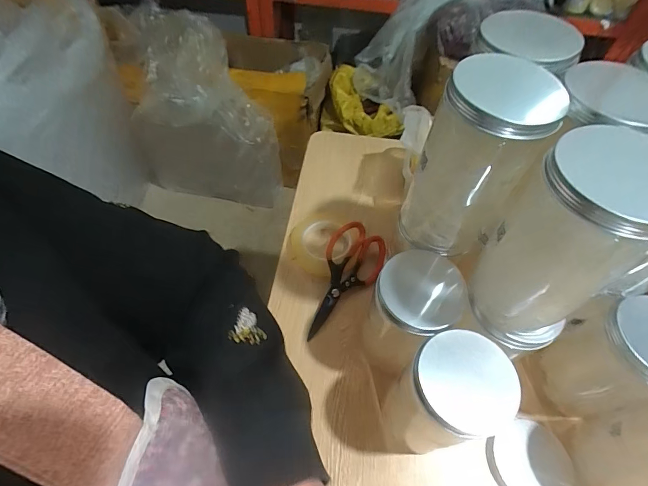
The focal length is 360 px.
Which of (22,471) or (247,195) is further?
(247,195)

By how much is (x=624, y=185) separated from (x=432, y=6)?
1.123 meters

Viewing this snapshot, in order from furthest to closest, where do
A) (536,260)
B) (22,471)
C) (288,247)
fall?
(288,247) → (536,260) → (22,471)

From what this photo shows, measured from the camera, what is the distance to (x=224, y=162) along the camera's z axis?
1462 millimetres

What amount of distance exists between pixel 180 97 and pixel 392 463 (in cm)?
123.4

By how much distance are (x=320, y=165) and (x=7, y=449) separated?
660mm

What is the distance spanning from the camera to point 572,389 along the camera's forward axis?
47.3 cm

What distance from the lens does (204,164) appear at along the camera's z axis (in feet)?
4.822

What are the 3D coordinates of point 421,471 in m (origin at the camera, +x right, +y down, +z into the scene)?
(0.121, 0.285, 0.450)

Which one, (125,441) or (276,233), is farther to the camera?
(276,233)

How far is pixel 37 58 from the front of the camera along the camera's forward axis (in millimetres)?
1049

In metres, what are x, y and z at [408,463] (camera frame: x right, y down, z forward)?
(0.107, 0.278, 0.456)

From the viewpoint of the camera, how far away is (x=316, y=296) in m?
0.580

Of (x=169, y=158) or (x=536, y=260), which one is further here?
(x=169, y=158)

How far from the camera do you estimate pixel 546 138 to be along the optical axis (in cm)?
28.6

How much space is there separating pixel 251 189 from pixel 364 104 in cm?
58.4

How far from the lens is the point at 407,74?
1.182 metres

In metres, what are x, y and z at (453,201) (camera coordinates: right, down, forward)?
(0.137, -0.043, 0.381)

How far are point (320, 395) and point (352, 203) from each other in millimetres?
352

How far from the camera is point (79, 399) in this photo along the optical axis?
5.78 inches

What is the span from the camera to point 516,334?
37.4cm

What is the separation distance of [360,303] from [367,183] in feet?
0.885

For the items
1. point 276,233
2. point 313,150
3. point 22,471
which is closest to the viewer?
point 22,471
